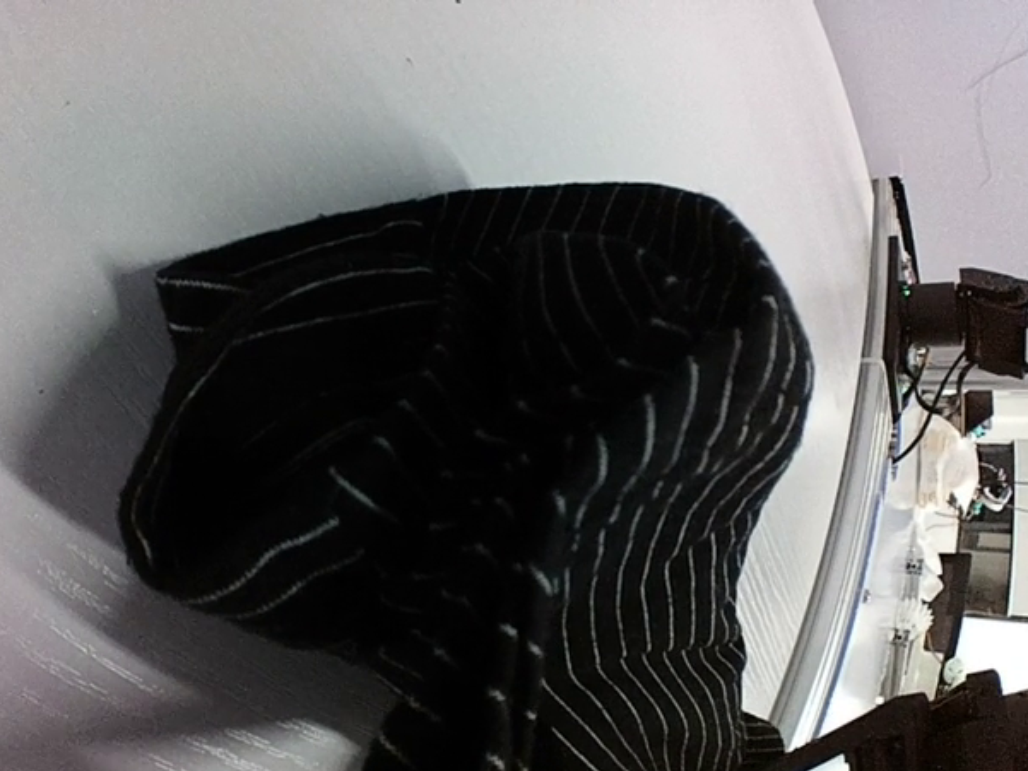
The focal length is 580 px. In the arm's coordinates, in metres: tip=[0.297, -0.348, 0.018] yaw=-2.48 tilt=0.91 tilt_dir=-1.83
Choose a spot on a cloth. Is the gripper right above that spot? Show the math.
Cloth: pixel (472, 428)
Where the gripper would land: (448, 684)
Error right in the image ~ -0.020 m, ignoring height (the point only appears right of the landing spot because of the viewpoint)
Error up in the image ~ 0.047 m
Image right, in the arm's axes = (cos(yaw), sin(yaw)) = (cos(-2.48), sin(-2.48)) = (-0.789, -0.614)
Image up, in the arm's axes = (-sin(yaw), cos(yaw)) = (0.614, -0.789)
Move = error right * image right + error up * image up = -0.020 * (-0.789, -0.614) + 0.047 * (0.614, -0.789) = (0.045, -0.025) m
Target = tip + move = (0.297, -0.348) + (0.045, -0.025) = (0.342, -0.373) m
Distance to move = sqrt(0.045**2 + (-0.025)**2) = 0.051 m
Lined up (within 0.02 m)? 0.051 >= 0.02, so no
